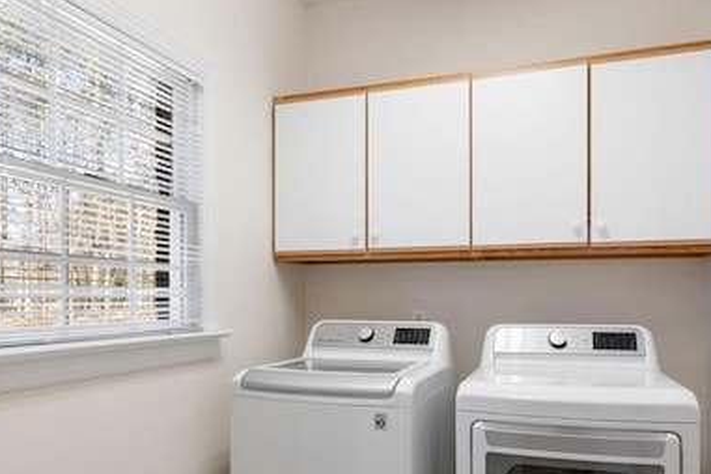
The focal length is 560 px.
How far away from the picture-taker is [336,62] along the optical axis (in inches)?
118

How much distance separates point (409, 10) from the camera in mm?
2857

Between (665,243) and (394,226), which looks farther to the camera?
(394,226)

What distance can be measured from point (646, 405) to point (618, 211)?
83cm

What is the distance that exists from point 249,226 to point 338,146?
53 cm

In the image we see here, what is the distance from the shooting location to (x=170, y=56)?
206cm

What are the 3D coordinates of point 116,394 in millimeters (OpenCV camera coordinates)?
(-730, 491, 1738)

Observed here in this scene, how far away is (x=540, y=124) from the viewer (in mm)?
2186

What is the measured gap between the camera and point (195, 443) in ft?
6.70

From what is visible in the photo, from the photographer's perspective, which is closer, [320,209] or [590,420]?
[590,420]

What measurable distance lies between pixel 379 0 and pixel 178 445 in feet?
7.46

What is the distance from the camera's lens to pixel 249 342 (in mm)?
2397

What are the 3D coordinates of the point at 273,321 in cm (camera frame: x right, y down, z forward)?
(-37, 40, 260)

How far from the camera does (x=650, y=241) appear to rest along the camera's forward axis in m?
1.98

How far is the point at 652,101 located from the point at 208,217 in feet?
5.60

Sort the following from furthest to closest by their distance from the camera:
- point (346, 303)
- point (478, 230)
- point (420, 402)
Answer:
point (346, 303) → point (478, 230) → point (420, 402)

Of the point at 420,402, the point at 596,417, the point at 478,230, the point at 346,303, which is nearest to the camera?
the point at 596,417

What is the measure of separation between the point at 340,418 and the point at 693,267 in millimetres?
1617

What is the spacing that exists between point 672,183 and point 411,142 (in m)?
1.03

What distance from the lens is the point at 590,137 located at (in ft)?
6.90

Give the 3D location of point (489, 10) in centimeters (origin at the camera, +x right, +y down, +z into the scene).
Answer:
(64, -105, 269)

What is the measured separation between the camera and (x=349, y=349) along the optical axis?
7.96 feet

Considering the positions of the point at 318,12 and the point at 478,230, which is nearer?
the point at 478,230
